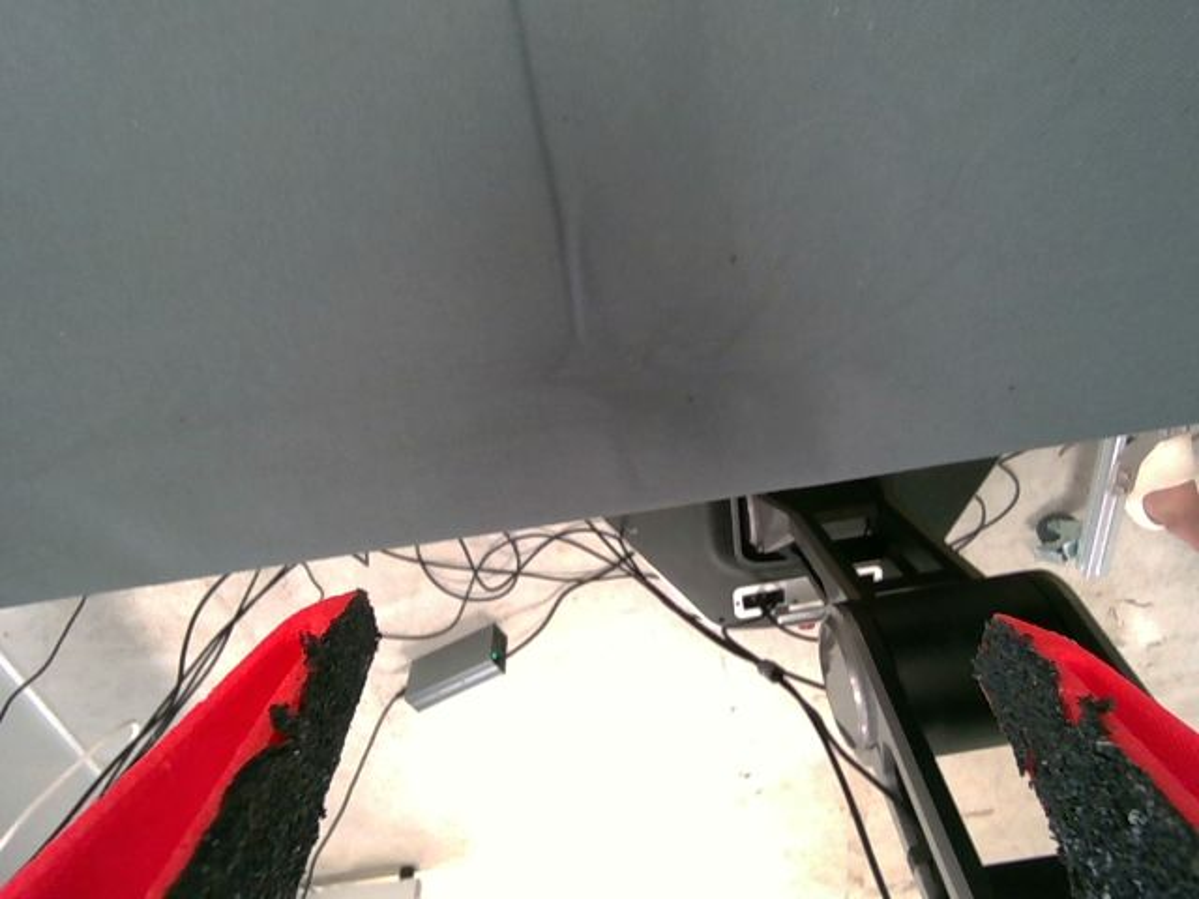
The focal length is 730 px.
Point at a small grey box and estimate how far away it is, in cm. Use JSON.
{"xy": [456, 667], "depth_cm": 141.6}
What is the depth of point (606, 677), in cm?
156.1
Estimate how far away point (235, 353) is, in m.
0.211
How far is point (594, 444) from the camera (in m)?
0.237
